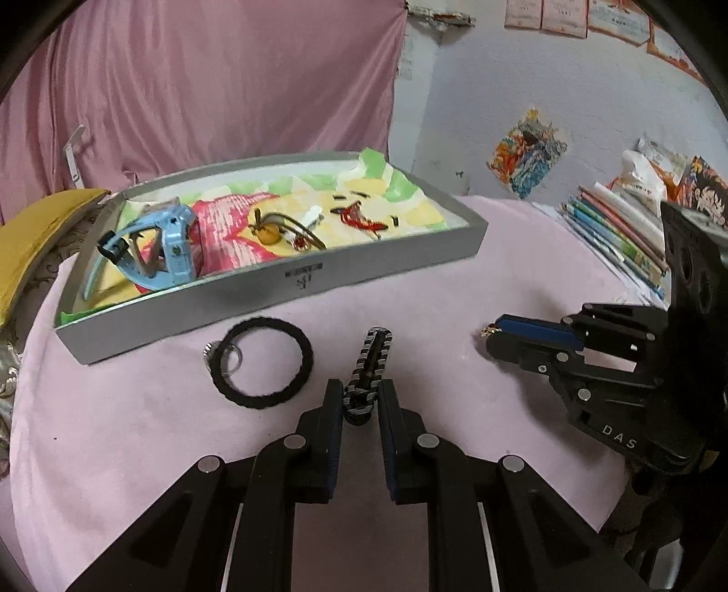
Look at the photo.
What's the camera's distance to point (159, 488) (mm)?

84mm

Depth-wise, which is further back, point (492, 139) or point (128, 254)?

point (492, 139)

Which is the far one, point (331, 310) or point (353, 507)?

point (331, 310)

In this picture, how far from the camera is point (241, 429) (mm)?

116mm

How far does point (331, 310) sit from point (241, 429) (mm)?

91mm

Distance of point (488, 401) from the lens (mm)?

146mm

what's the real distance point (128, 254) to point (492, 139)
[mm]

1285mm

